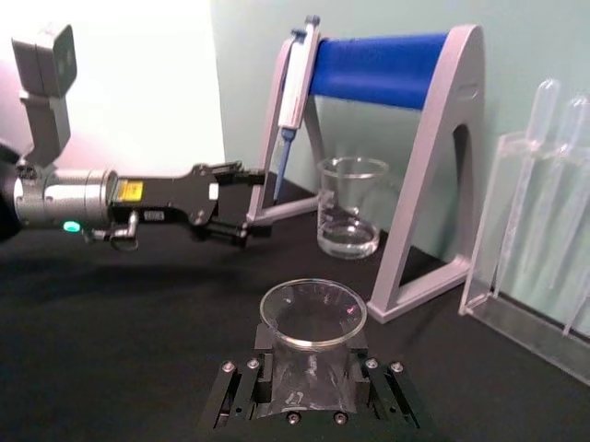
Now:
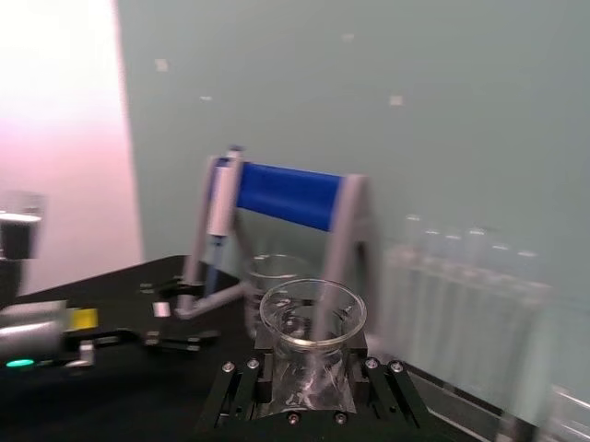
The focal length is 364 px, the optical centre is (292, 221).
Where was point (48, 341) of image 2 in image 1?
[94, 207]
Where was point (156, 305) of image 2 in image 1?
[211, 187]
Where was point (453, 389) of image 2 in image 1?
[569, 331]
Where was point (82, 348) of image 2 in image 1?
[130, 221]
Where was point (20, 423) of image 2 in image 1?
[88, 292]
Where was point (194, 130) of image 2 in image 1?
[275, 23]
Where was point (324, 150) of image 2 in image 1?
[425, 19]
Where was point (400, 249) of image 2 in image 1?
[521, 134]
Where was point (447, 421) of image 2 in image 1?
[559, 366]
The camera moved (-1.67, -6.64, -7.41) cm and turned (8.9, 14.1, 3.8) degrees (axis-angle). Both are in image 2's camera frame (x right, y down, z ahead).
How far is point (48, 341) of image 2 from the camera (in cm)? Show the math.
Match in image 1: (94, 207)
Lens distortion: small
Without the rotation = (94, 207) rotated by (-8.9, -14.1, -3.8) degrees = (-45, 286)
Shift in x = -45 − 48 = -93 px
Pixels from centre = -45 − 292 = -337 px
Depth = (focal length × move right − pixels from centre × move ahead) ÷ shift = (364 × (-1.67) − (-337) × (-7.41)) ÷ (-93) = (-607.88 − 2497.17) ÷ (-93) = -3105.05 ÷ (-93) = 33.4 cm
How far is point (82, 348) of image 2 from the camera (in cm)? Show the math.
Match in image 1: (130, 221)
Lens distortion: small
Without the rotation = (130, 221) rotated by (-8.9, -14.1, -3.8) degrees = (5, 299)
Shift in x = 5 − 82 = -77 px
Pixels from centre = 5 − 292 = -287 px
Depth = (focal length × move right − pixels from centre × move ahead) ÷ shift = (364 × (-1.67) − (-287) × (-7.41)) ÷ (-77) = (-607.88 − 2126.67) ÷ (-77) = -2734.55 ÷ (-77) = 35.5 cm
